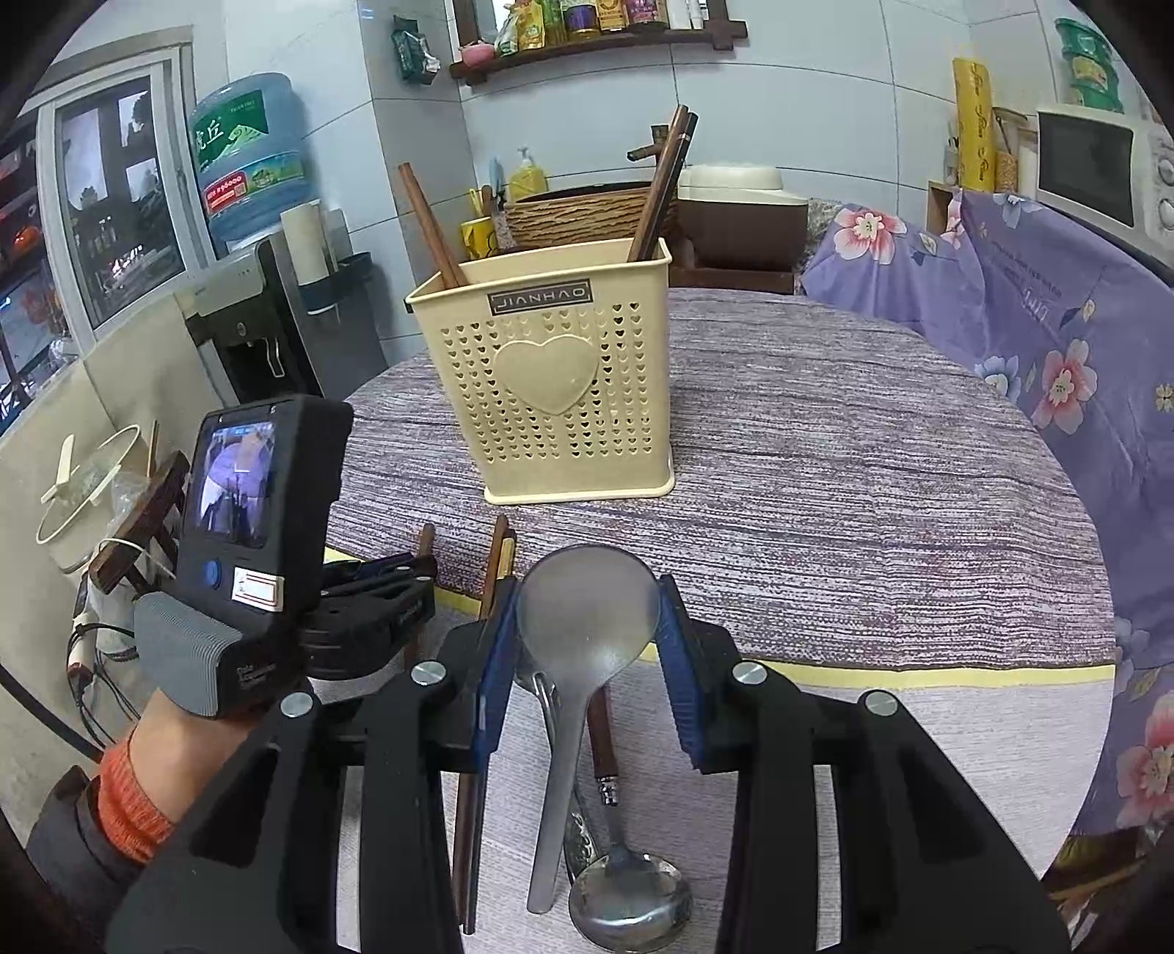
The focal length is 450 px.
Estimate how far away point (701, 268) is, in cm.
71.1
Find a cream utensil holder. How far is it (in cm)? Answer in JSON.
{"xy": [548, 352], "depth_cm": 23.4}
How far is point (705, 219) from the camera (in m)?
0.65
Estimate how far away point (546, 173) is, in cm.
104.0
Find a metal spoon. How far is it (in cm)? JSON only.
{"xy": [588, 604], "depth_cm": 10.8}
